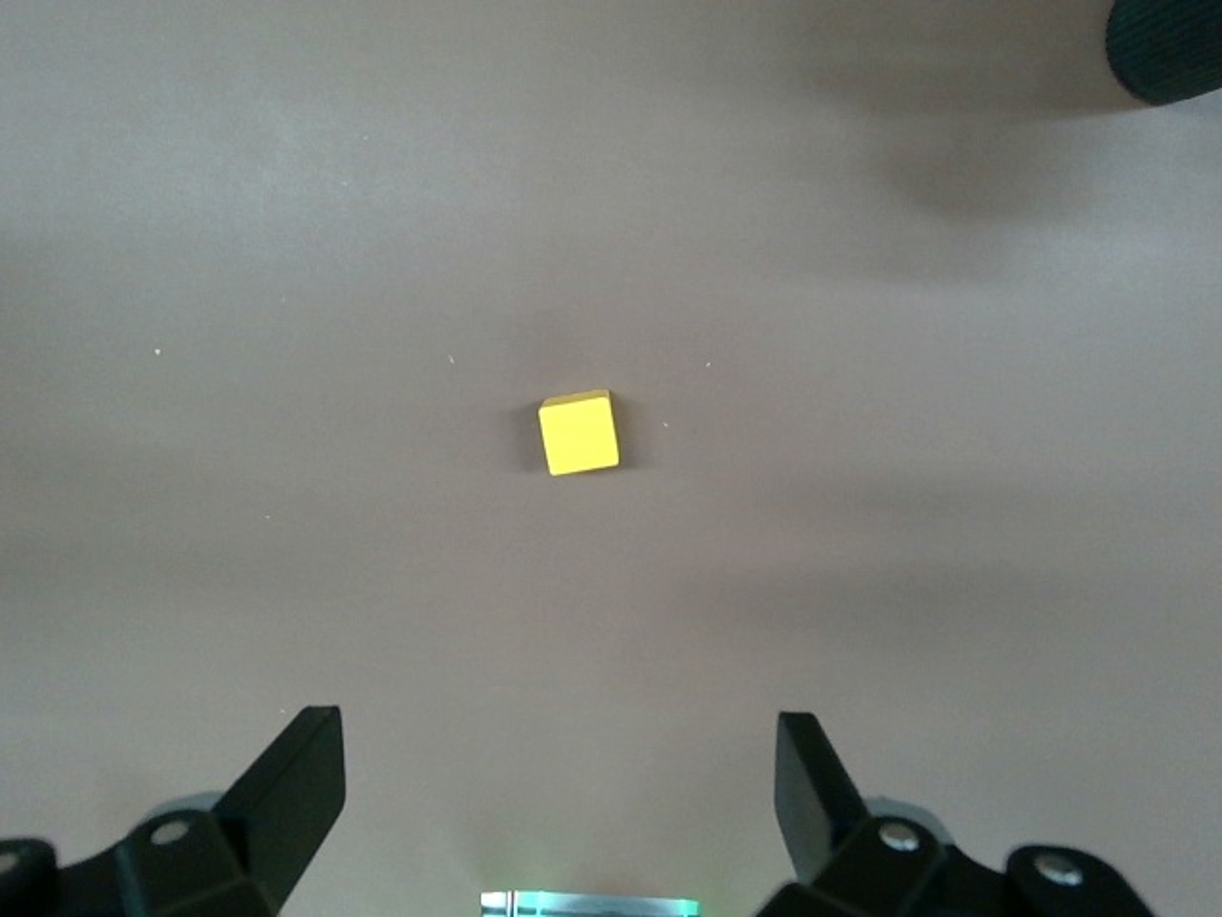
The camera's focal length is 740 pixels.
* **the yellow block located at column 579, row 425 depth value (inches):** 20.3
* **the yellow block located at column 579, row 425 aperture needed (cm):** 5.1
